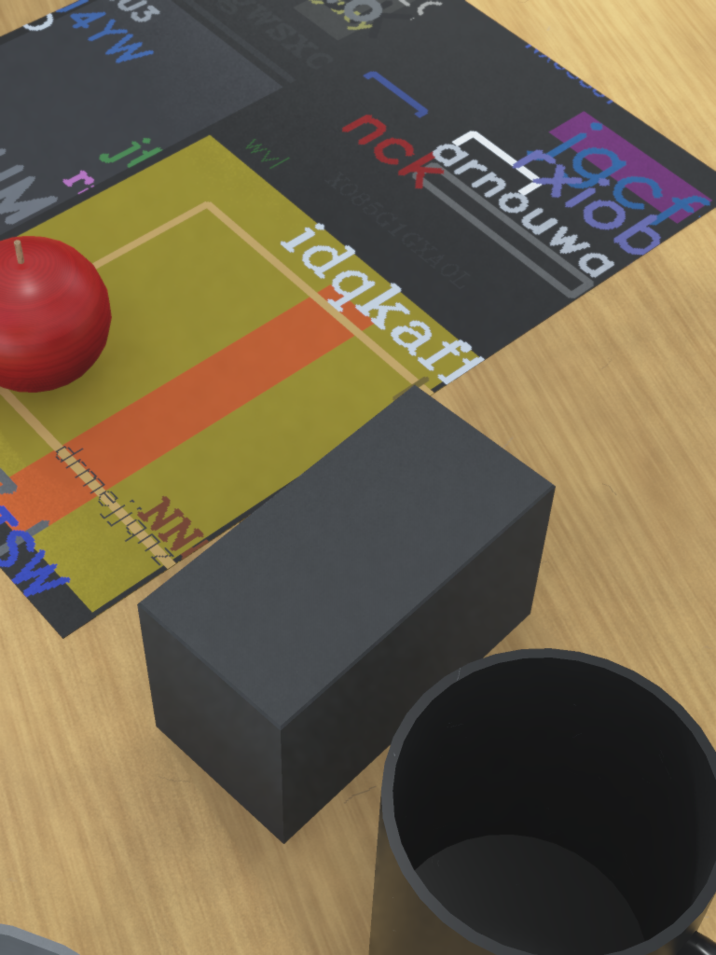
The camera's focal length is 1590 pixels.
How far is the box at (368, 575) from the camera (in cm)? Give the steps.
True span ≈ 14.9 cm
Opposite edges: (182, 750), (504, 449)
Span in the image = sqrt((504 - 182)^2 + (750 - 449)^2) = 441 px
Distance from the camera = focal length * true span / span in the image = 1590 * 14.9 / 441 = 53.7 cm
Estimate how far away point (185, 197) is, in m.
0.718
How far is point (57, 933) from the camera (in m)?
0.506
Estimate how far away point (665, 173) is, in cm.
73.5
